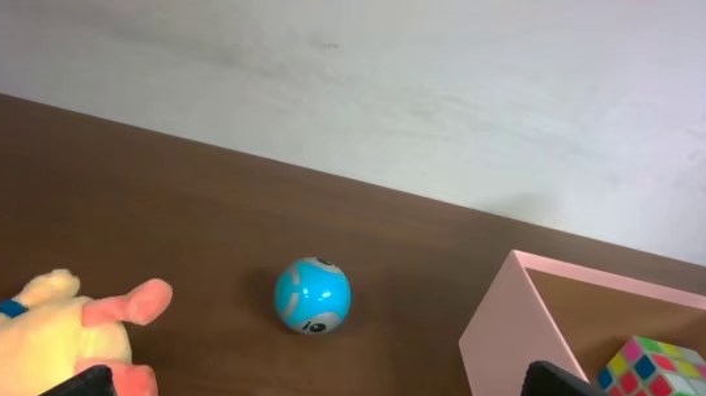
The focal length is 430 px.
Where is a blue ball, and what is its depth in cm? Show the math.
Pixel: (313, 285)
Opposite edges: (312, 258), (312, 333)
Apparent span = 333 - 258 = 75 px
Real span ~ 5.7 cm
Distance = focal length * real span / apparent span = 430 * 5.7 / 75 = 32.7 cm
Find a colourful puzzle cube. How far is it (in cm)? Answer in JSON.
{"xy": [658, 377], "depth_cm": 31.1}
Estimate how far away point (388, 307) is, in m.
0.394
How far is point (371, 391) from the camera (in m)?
0.309
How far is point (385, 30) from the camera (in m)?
0.525
